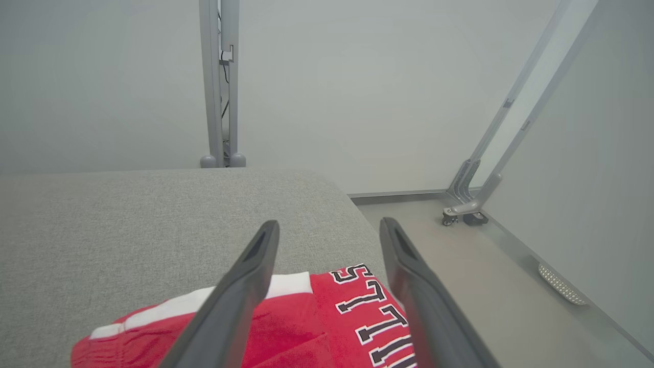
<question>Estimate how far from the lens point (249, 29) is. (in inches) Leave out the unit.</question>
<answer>20.4</answer>
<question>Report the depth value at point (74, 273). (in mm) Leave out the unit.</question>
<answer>213</answer>
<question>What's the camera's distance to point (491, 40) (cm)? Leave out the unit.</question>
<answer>71.3</answer>
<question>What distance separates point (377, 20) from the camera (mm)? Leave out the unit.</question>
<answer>587</answer>
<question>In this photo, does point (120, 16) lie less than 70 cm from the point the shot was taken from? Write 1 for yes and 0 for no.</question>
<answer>1</answer>
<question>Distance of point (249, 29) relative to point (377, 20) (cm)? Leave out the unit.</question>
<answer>29.8</answer>
